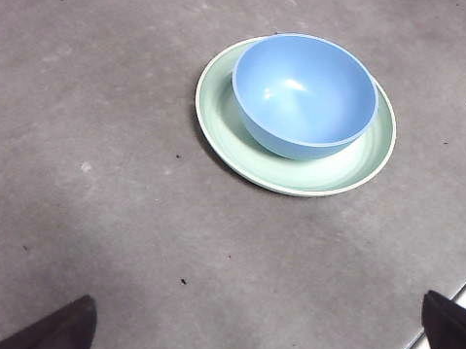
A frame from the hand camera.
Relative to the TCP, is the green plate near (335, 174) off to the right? Yes.
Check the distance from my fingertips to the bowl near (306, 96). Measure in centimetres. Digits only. 36.8
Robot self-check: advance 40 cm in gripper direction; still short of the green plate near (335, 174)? No.
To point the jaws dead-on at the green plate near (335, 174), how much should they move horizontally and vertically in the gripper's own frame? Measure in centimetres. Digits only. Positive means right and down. [7.0, 5.5]
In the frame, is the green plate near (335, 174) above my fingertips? Yes.
